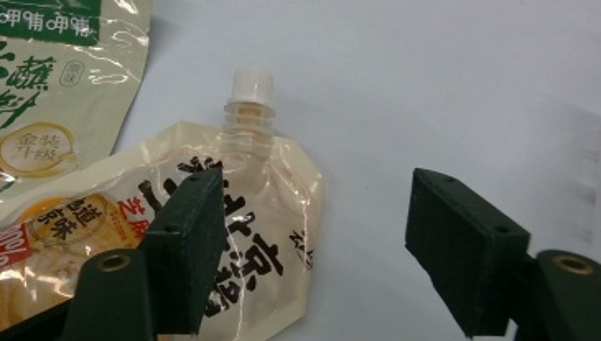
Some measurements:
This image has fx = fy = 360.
1. Give me the depth of the spot at pixel (74, 25). I need it in cm.
18.7 cm.
2. Measure how far the spot at pixel (93, 158) and the spot at pixel (74, 25) are from each other. I need it in cm.
8.4 cm.
3. How far back from the lens is the spot at pixel (265, 325) in cm?
13.1 cm.
4. Tell me how far into the scene the spot at pixel (310, 297) sits, measured from the camera. I need it in cm.
13.9 cm.
